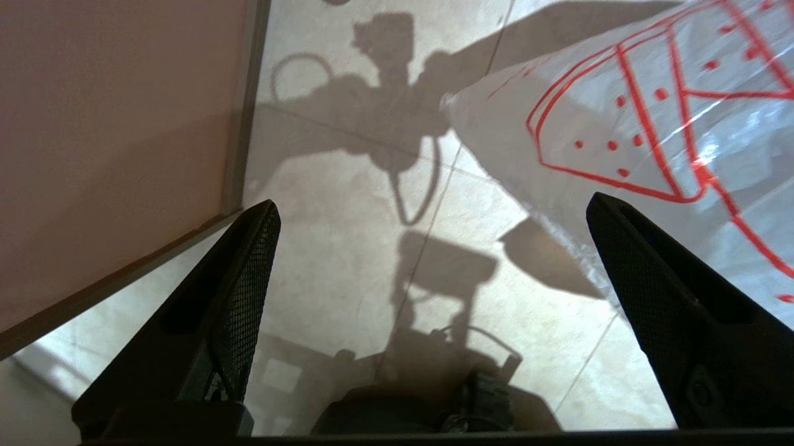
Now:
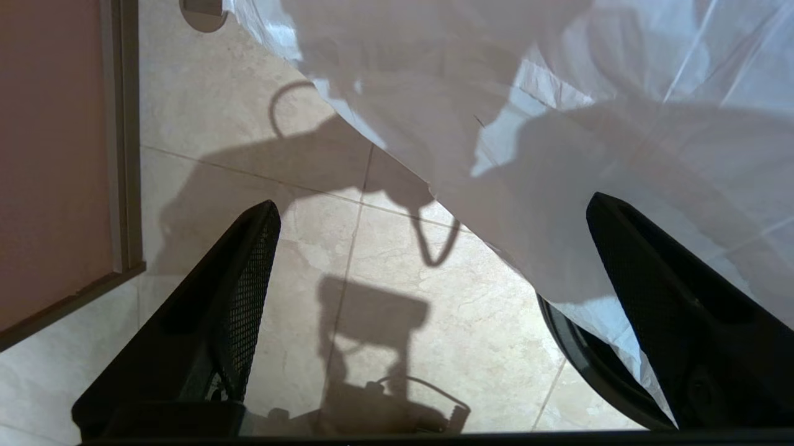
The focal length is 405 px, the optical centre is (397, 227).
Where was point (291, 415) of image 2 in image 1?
[357, 356]
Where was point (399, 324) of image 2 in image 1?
[469, 279]
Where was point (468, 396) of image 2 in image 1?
[522, 346]
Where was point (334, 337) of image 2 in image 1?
[408, 286]
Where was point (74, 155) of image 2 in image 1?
[215, 104]
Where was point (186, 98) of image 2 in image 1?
[305, 62]
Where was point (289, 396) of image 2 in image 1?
[358, 339]
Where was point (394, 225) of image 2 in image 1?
[479, 189]
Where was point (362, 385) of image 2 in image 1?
[427, 332]
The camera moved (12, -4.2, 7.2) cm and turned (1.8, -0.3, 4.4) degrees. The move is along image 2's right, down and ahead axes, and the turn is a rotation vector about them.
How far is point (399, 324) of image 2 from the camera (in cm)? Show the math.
In image 1: (469, 279)
Lens distortion: small
Corrected for the turn = (469, 279) rotated by (-1.8, 0.3, -4.4) degrees = (476, 286)
Disparity in x = 476 - 399 = 77 px
Pixels from centre = 476 - 397 = 79 px
Depth = (focal length * move right - pixels from centre * move ahead) / disparity = (405 * 12 - 79 * 7.2) / 77 = (4860 - 568.8) / 77 = 4291.2 / 77 = 55.7 cm
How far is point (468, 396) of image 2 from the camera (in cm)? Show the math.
In image 1: (522, 346)
Lens distortion: small
Corrected for the turn = (522, 346) rotated by (-1.8, 0.3, -4.4) degrees = (535, 350)
Disparity in x = 535 - 468 = 67 px
Pixels from centre = 535 - 397 = 138 px
Depth = (focal length * move right - pixels from centre * move ahead) / disparity = (405 * 12 - 138 * 7.2) / 67 = (4860 - 993.6) / 67 = 3866.4 / 67 = 57.7 cm
